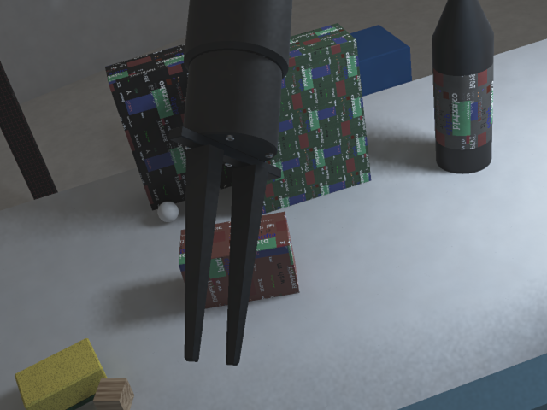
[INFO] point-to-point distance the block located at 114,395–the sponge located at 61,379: 6.3 cm.
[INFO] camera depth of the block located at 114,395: 69.3 cm.
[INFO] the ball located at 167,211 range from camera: 95.3 cm.
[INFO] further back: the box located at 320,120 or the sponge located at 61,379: The box.
